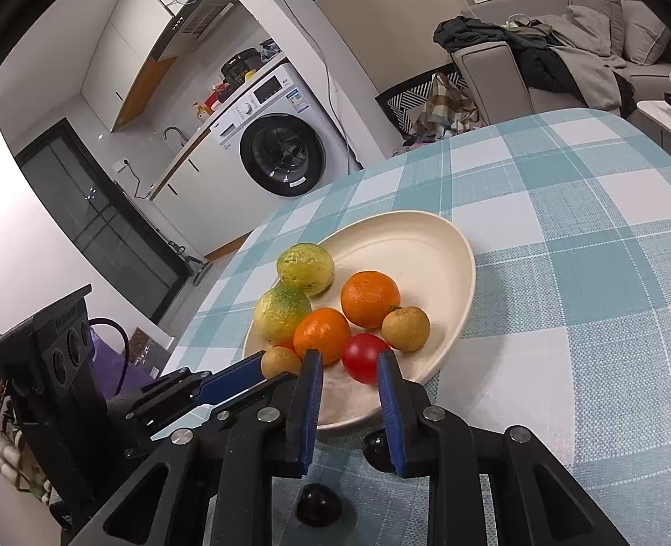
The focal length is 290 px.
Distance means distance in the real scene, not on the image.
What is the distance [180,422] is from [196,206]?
228.6cm

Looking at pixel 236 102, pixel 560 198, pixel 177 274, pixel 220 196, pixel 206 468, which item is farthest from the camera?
pixel 177 274

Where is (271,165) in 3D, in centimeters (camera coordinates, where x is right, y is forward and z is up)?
(-39.3, 163.1, 65.6)

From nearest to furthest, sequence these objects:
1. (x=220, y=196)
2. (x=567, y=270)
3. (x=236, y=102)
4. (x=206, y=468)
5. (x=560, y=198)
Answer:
(x=206, y=468)
(x=567, y=270)
(x=560, y=198)
(x=236, y=102)
(x=220, y=196)

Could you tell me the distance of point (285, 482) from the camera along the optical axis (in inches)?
6.16

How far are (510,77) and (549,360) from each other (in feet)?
3.782

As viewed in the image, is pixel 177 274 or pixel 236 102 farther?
pixel 177 274

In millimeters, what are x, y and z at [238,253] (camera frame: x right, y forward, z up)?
(-207, 586, 42)

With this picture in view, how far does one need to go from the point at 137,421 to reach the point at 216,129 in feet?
6.130

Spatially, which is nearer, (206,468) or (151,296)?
(206,468)

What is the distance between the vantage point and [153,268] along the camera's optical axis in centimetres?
239.0

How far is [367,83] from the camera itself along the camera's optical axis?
59.19 inches

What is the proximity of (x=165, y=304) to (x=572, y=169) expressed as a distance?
9.691ft

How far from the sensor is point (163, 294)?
2.438m

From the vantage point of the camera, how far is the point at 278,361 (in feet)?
0.580

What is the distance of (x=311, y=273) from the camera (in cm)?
26.1

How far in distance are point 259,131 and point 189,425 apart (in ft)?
5.013

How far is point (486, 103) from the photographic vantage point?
2.894 ft

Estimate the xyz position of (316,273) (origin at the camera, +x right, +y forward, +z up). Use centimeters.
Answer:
(-1.8, 26.3, 0.0)

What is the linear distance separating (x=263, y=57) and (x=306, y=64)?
1.344ft

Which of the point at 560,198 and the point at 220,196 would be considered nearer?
the point at 560,198

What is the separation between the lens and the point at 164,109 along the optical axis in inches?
81.95

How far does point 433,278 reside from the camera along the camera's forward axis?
0.214 metres
